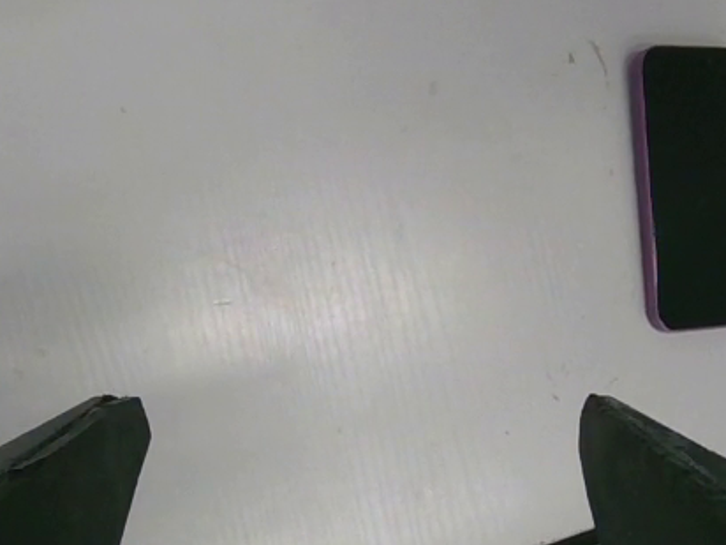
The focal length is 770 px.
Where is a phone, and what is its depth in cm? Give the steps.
Pixel: (693, 82)
Opposite edges: (690, 48), (707, 326)
Size in the image = sqrt((707 - 690)^2 + (326 - 48)^2) = 279 px
True size ≈ 14.5 cm
Depth = focal length * true size / size in the image = 770 * 14.5 / 279 = 40.0 cm
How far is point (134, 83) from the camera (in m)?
0.324
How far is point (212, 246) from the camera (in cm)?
33.2
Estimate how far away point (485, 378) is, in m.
0.369
